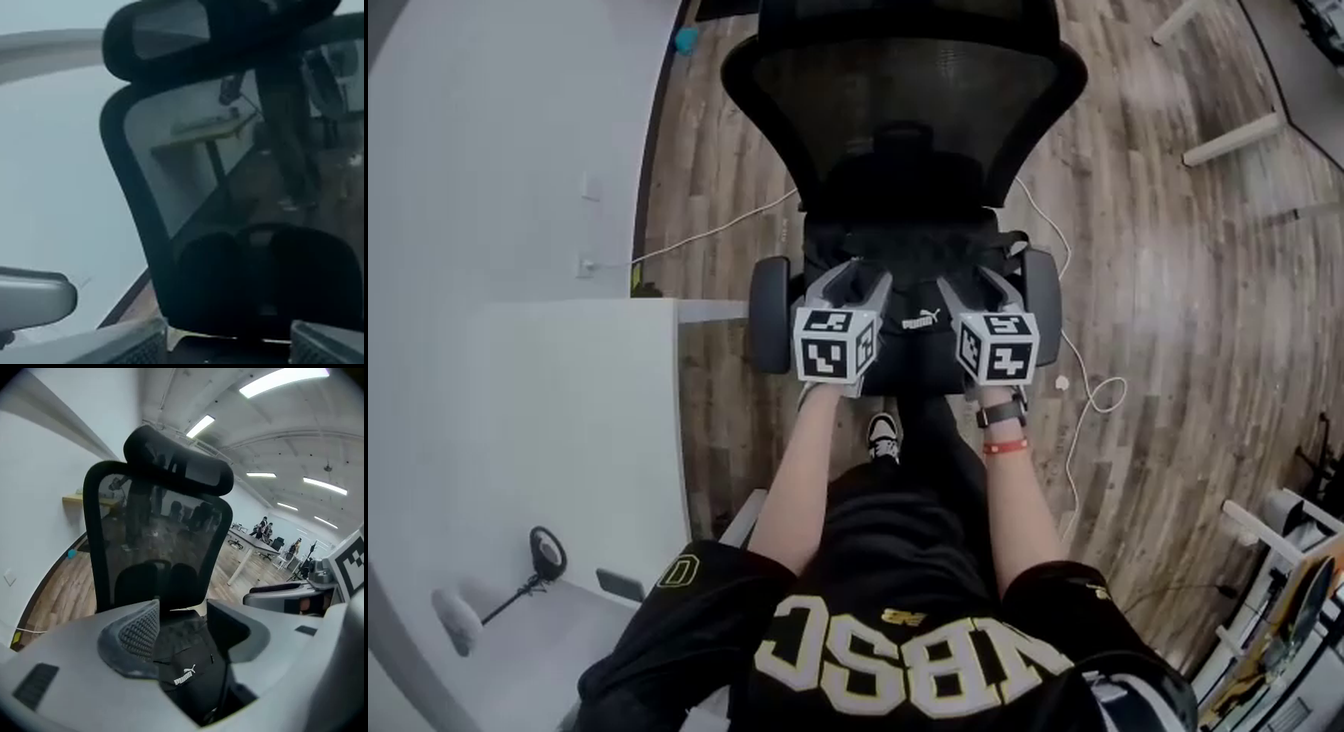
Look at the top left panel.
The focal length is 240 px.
Input: Is the camera closer to point column 122, row 152 than to point column 309, row 90?
Output: No.
Input: Tell me: point column 131, row 252 or point column 60, row 282, which is nearer the camera?
Output: Point column 60, row 282.
Input: What is the true 3D distance from point column 60, row 282 to point column 128, row 126 (millimetres)?
Output: 342 millimetres.
Input: How far is point column 92, row 327 from me, looking through this camera (millimetres)?
Output: 1063 millimetres.
Input: Is point column 128, row 126 in excess of 300 millimetres from the lens?
Output: Yes.
